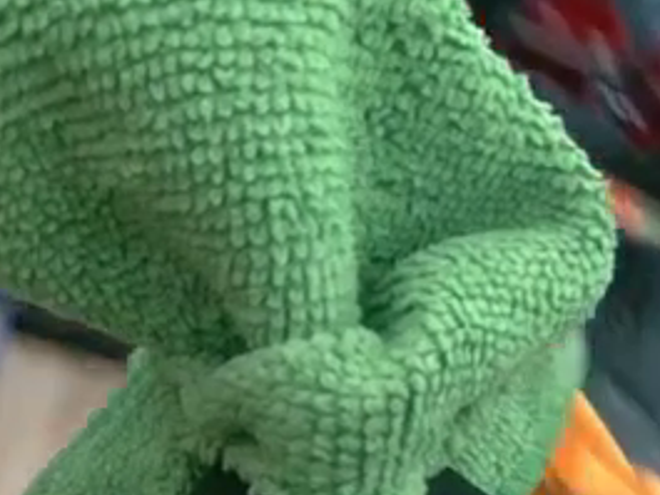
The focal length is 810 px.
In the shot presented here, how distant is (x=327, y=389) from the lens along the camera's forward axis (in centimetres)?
8.0

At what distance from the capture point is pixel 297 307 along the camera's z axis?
0.086 m

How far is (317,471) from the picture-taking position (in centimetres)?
8.0

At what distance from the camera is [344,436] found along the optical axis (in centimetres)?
8.0

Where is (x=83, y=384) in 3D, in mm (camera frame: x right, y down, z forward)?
(-196, 108, 618)

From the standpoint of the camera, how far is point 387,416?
82 millimetres

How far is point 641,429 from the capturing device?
3401mm

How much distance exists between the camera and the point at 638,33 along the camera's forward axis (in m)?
4.117

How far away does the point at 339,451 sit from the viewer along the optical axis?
0.080 meters

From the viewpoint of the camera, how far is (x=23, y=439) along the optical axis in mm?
529

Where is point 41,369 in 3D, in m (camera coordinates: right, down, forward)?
(-0.229, 0.096, 0.613)
